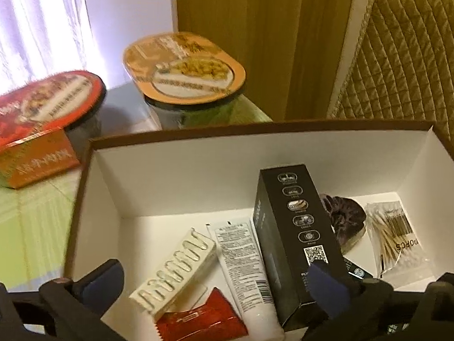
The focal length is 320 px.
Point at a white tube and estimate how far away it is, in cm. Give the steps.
Pixel: (239, 256)
Edges: (230, 289), (266, 279)
Size in the image = √((266 - 230)² + (289 - 279)²) = 37 px
Physical size ≈ 3.3 cm
Depth = focal length · physical size / size in the image = 320 · 3.3 / 37 = 28.5 cm
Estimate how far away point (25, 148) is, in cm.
30.3
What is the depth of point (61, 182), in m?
0.368
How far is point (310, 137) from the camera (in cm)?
26.8
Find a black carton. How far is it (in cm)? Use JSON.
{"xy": [291, 222], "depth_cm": 23.7}
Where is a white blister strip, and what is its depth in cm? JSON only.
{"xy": [195, 250], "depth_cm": 26.2}
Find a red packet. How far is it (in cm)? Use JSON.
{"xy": [214, 322], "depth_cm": 24.0}
